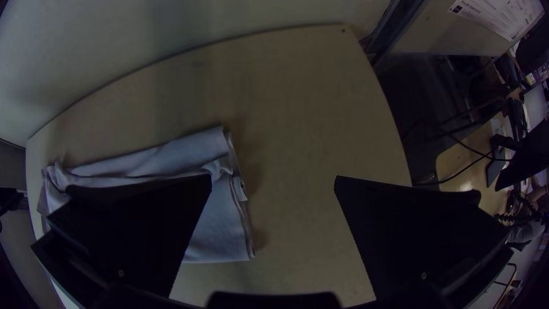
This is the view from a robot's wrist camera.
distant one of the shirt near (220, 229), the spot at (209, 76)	the spot at (209, 76)
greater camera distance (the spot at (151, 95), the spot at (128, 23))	the spot at (151, 95)
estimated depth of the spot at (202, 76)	318 millimetres
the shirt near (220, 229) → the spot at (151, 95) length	261 millimetres
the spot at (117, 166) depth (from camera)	268 millimetres
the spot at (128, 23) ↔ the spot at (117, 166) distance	251 millimetres
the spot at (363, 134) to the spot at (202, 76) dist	289 millimetres
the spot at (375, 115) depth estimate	306 millimetres
